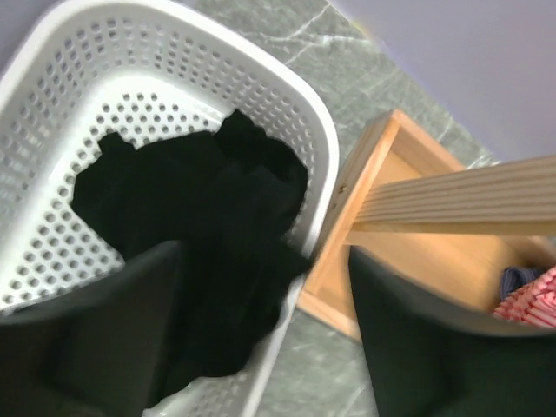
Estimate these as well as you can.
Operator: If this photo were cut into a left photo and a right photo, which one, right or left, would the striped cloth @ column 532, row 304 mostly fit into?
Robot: Right.
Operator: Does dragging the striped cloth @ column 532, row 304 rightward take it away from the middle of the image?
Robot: Yes.
